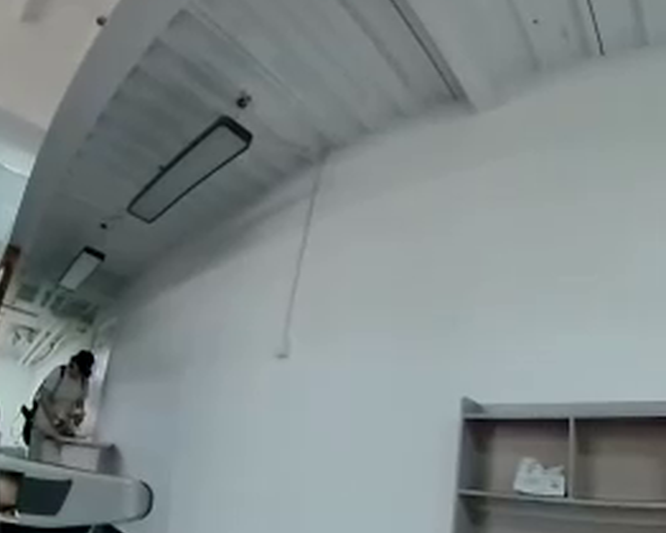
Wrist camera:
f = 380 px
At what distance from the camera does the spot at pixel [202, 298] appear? About 2.7 m.
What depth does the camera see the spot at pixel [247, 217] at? About 2.8 m.
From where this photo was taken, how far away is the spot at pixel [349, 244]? About 1.9 m.
